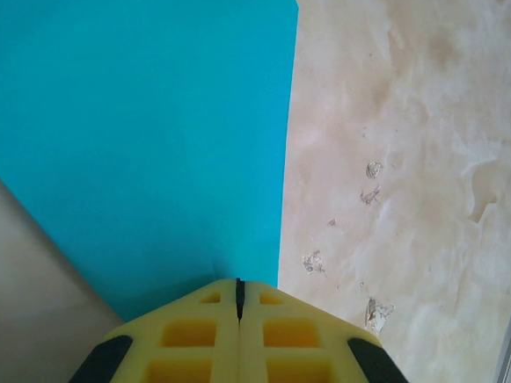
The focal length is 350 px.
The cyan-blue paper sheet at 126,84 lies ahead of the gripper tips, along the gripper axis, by 0.4 inches.
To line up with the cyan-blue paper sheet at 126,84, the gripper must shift left.
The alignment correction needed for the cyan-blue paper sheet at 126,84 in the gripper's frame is 1.0 inches left and 2.2 inches up.
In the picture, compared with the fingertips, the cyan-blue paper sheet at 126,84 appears higher.
